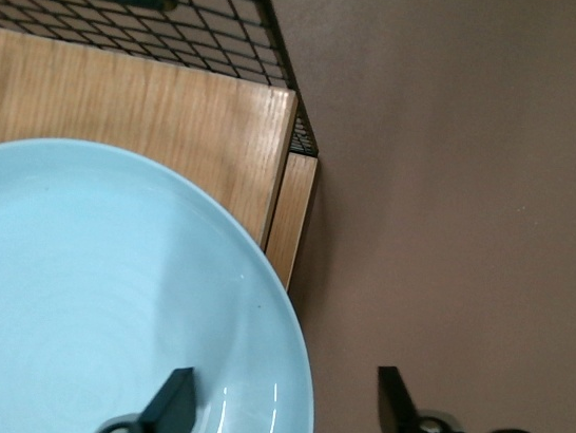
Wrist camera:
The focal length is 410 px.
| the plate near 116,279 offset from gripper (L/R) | 6 cm left |
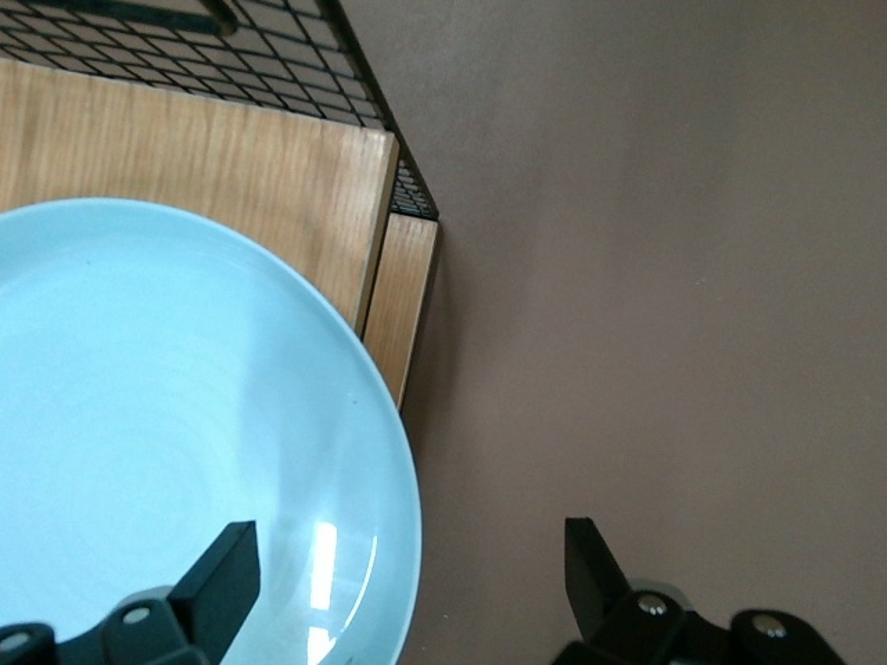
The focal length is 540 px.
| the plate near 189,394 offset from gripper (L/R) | 7 cm left |
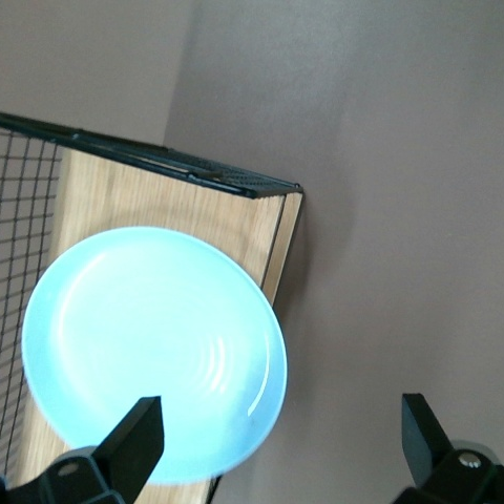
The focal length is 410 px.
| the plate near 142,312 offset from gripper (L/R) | 10 cm left |
